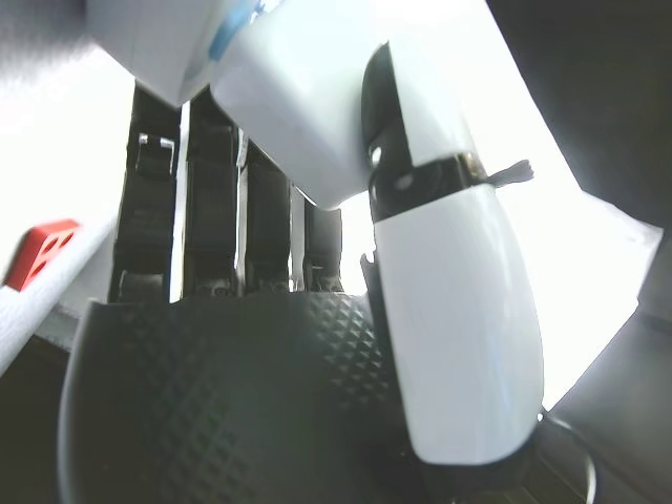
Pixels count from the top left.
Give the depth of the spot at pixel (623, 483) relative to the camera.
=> around 52.3 inches
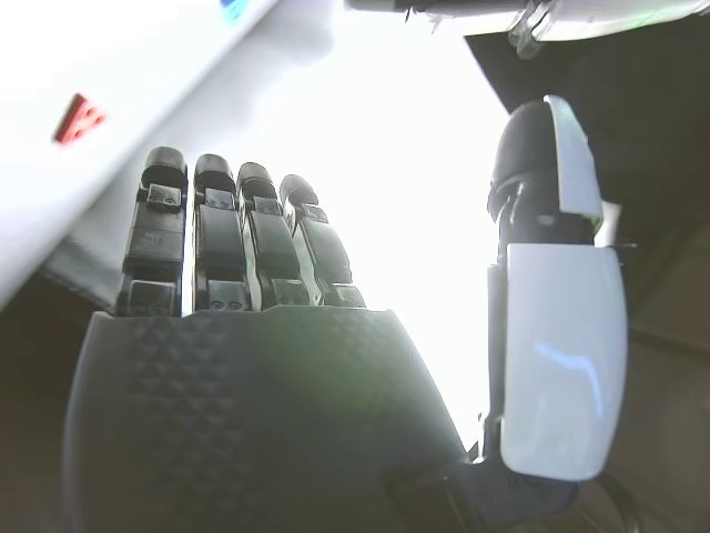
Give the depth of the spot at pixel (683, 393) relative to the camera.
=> around 55.8 inches
